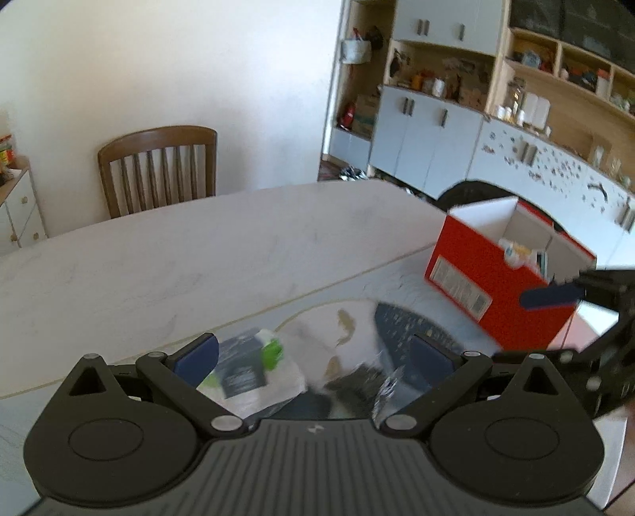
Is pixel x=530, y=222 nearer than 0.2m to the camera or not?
nope

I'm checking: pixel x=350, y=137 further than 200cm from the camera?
yep

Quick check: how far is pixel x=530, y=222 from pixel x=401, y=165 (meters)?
around 2.118m

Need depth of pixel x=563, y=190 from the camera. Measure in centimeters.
around 134.4cm

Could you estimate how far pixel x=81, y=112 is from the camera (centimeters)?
around 66.9cm

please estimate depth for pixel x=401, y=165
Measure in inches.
around 95.0in

